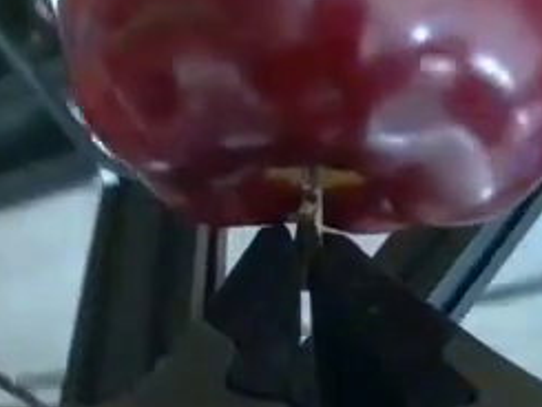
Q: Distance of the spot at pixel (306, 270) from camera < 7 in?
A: yep
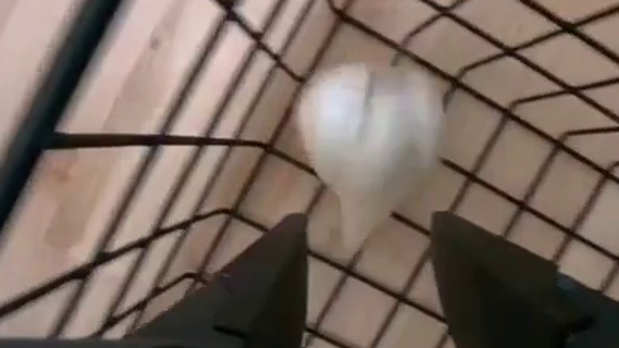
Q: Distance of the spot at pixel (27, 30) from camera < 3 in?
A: nope
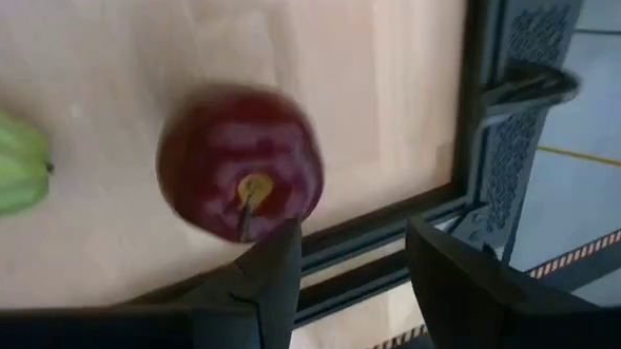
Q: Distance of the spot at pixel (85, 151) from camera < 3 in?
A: nope
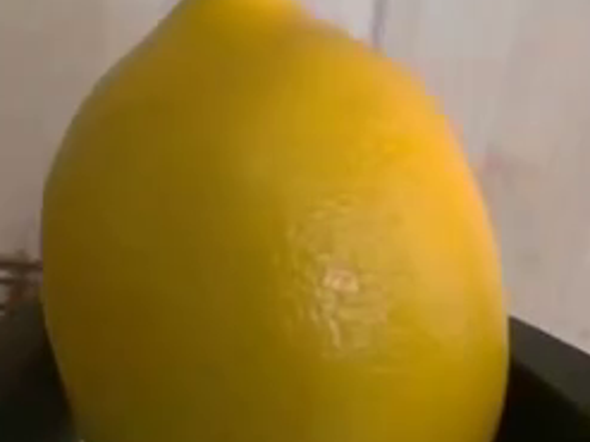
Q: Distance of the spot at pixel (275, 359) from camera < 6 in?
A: yep
